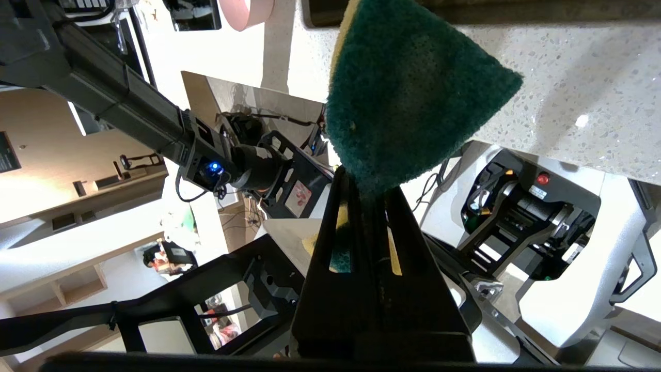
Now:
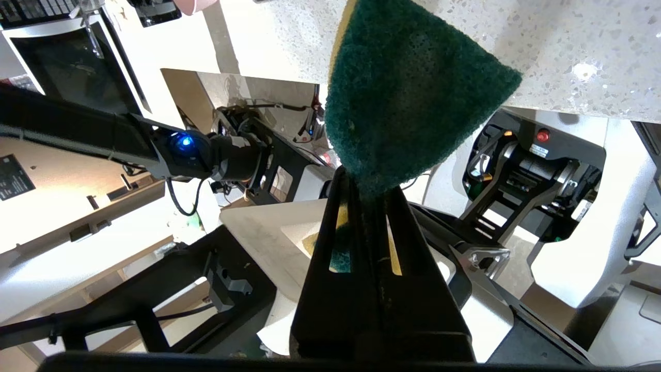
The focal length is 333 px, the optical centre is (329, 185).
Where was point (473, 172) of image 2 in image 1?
[472, 206]
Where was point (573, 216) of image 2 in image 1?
[564, 257]
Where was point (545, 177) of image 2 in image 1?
[541, 218]
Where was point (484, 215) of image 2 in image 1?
[480, 247]
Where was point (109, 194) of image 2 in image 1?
[98, 182]
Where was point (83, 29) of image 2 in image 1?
[112, 24]
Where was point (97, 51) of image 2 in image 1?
[122, 46]
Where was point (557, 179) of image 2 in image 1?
[552, 220]
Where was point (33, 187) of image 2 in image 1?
[18, 166]
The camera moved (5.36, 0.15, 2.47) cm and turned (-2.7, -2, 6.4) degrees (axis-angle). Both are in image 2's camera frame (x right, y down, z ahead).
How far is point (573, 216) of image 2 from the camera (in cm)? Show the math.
Same point in image 1: (564, 257)
Lens distortion: small
With the camera's turn undone = (564, 257) rotated by (2.7, 2, -6.4) degrees = (586, 215)
Disparity in x = 586 − 573 = 13 px
Pixels from centre = 586 − 329 = 257 px
Depth = (focal length × move right − pixels from centre × move ahead) / disparity = (333 × 5.36 − 257 × 2.47) / 13 = (1784.88 − 634.79) / 13 = 1150.09 / 13 = 88.5 cm
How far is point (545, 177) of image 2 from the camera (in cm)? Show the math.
Same point in image 1: (541, 218)
Lens distortion: small
With the camera's turn undone = (541, 218) rotated by (2.7, 2, -6.4) degrees = (559, 178)
Disparity in x = 559 − 545 = 14 px
Pixels from centre = 559 − 329 = 230 px
Depth = (focal length × move right − pixels from centre × move ahead) / disparity = (333 × 5.36 − 230 × 2.47) / 14 = (1784.88 − 568.1) / 14 = 1216.78 / 14 = 86.9 cm
